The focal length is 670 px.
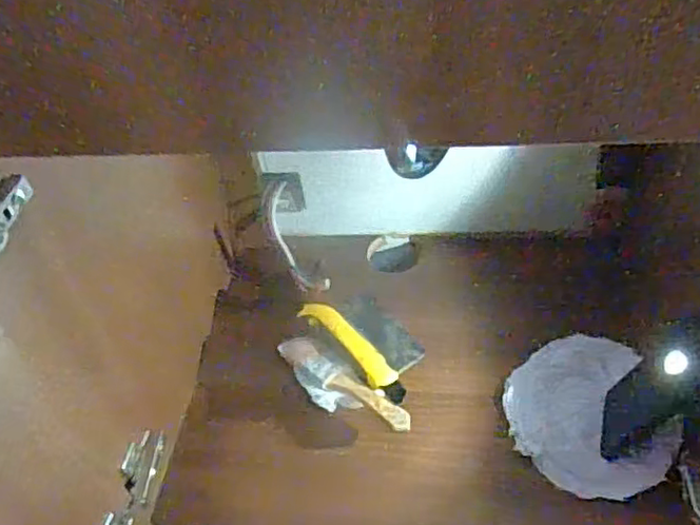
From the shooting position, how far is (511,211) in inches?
30.84

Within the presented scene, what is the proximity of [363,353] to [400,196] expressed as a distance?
0.25 metres

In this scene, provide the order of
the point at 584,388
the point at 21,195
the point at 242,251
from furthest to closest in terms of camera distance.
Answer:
the point at 242,251
the point at 584,388
the point at 21,195

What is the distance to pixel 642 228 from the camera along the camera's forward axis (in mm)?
642

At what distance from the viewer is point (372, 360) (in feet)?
2.31

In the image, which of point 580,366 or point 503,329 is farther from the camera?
point 503,329

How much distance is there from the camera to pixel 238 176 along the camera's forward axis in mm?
847

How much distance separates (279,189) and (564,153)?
1.183 feet

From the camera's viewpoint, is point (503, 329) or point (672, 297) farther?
point (503, 329)

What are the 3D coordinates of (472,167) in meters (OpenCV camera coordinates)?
(0.149, -0.116, 0.811)

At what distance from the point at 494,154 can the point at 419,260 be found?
0.526ft

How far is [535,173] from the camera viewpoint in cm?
76.3

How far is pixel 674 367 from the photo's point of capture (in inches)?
22.01

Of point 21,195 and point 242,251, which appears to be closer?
point 21,195

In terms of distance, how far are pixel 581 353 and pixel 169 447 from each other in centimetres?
43.6

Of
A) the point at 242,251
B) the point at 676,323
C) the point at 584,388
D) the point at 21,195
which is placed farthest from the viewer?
the point at 242,251

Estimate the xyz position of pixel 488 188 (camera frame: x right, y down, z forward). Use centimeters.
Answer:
(16.6, -8.9, 80.2)

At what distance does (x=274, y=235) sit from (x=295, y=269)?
0.172 feet

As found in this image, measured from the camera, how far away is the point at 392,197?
0.87 meters

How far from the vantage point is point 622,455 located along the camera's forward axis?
62.0cm

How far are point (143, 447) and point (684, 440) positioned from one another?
48.6cm

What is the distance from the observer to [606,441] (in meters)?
0.65

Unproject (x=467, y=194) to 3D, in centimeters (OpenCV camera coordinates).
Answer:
(14.5, -8.4, 82.3)
